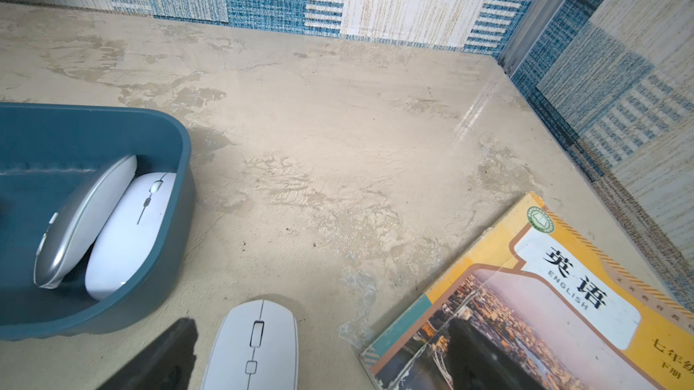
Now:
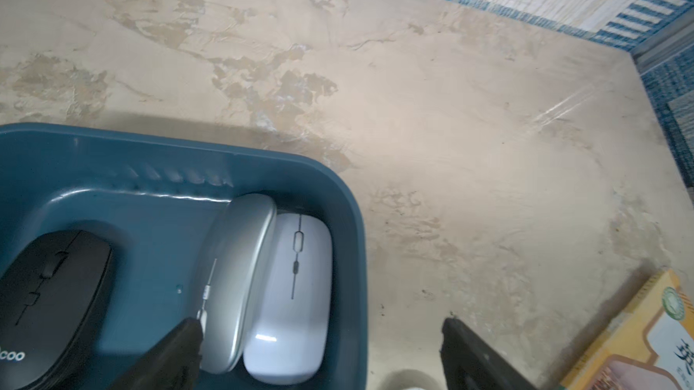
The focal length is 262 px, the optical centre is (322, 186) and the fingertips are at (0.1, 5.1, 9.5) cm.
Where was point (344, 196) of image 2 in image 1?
[180, 136]
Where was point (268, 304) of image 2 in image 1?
[113, 229]
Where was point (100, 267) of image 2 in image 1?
out of view
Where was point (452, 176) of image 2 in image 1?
[324, 144]
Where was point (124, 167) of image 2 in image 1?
[11, 142]
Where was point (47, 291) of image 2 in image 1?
out of view
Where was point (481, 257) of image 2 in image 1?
[347, 200]
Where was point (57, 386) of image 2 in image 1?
out of view
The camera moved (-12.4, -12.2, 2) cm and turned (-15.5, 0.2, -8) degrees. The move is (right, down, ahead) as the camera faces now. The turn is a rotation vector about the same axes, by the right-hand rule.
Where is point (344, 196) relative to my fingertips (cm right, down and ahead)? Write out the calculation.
Match in image 1: (180, 136)
Lens distortion: small
Corrected for the turn = (180, 136) rotated by (15.5, -0.2, 8) degrees = (178, 34)
Shift in x = 178 - 344 = -166 px
Pixels from centre = 178 - 322 = -144 px
Depth = (focal length · move right - pixels from centre · move ahead) / shift = (262 · (-12.4) - (-144) · 2) / (-166) = (-3248.8 - (-288)) / (-166) = -2960.8 / (-166) = 17.8 cm
Right of the camera = (x - centre x) · depth / focal length = (344 - 322) · 17.8 / 262 = 1.5 cm
Down from the camera = (y - centre y) · depth / focal length = (196 - 186) · 17.8 / 262 = 0.7 cm
Offset = (right, down, depth) - fingertips = (1.5, 0.7, 17.8) - (0.1, 5.1, 9.5) = (1.4, -4.4, 8.3) cm
Is that point where the fingertips would close? no
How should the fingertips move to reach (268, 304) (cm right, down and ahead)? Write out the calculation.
Match in image 1: (113, 229)
Lens distortion: small
Corrected for the turn = (113, 229) rotated by (15.5, -0.2, 8) degrees = (111, 128)
Shift in y = 128 - 304 = -176 px
Pixels from centre = 128 - 186 = -58 px
Depth = (focal length · move down - pixels from centre · move ahead) / shift = (262 · (-12.2) - (-58) · 2) / (-176) = (-3196.4 - (-116)) / (-176) = -3080.4 / (-176) = 17.5 cm
Right of the camera ≈ -3.6 cm
Down from the camera ≈ 7.3 cm
Offset = (right, down, depth) - fingertips = (-3.6, 7.3, 17.5) - (0.1, 5.1, 9.5) = (-3.7, 2.2, 8.0) cm
Is that point where the fingertips would close? no
